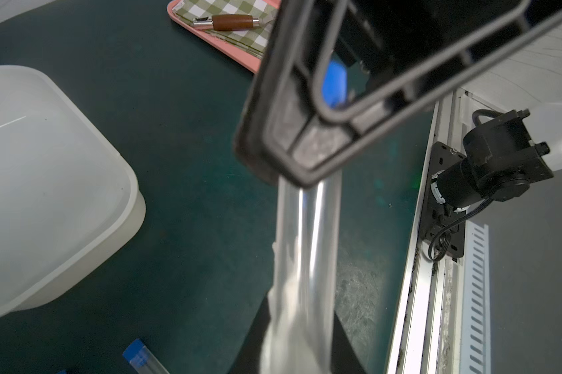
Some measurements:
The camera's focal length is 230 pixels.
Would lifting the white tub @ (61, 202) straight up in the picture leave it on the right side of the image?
no
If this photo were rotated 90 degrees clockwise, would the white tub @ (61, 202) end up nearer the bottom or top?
top
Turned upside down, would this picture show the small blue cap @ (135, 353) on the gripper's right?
yes
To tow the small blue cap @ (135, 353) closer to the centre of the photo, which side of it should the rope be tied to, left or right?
right
